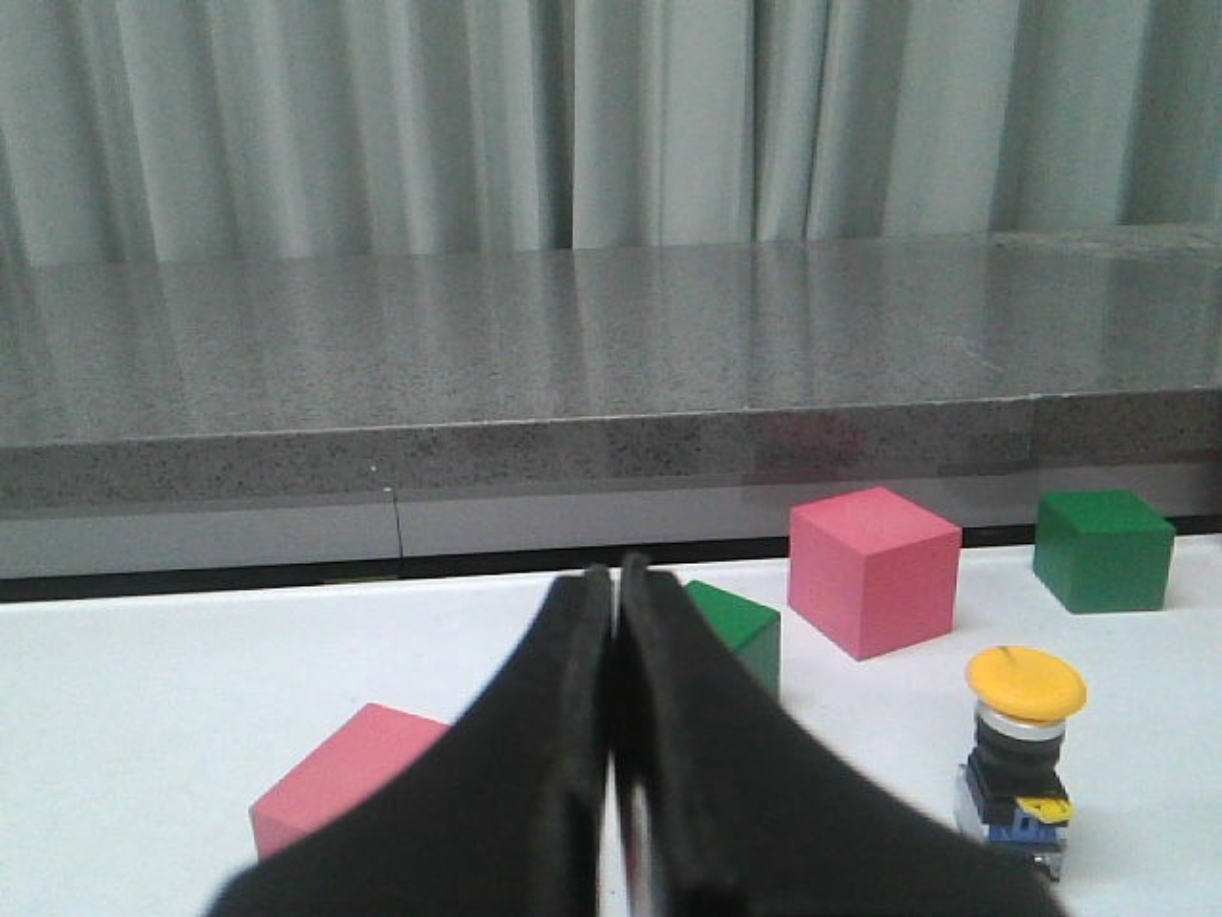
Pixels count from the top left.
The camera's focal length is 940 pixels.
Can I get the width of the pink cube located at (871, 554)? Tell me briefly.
About 8.0 centimetres across.
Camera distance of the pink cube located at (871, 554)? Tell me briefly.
Estimated at 44.2 centimetres.
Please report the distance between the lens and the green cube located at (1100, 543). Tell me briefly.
47.8 centimetres.
